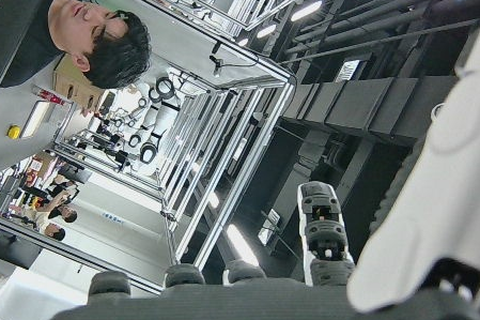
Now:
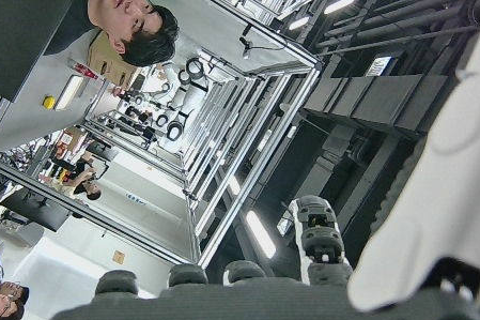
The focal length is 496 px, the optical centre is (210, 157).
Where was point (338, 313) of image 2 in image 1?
on the gripper
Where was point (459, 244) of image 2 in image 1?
on the gripper
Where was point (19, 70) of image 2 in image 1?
out of view
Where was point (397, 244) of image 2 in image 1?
on the gripper
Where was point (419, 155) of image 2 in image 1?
on the gripper
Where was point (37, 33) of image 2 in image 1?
out of view
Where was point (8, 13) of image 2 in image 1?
out of view
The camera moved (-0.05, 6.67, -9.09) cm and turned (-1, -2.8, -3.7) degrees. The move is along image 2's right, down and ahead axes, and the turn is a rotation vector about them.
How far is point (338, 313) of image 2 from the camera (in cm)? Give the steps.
Match in image 1: it moves with the camera, so can't triangulate
Estimated depth ≈ 8.8 cm
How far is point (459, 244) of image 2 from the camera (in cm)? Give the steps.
Match in image 1: it moves with the camera, so can't triangulate
Estimated depth ≈ 7.5 cm
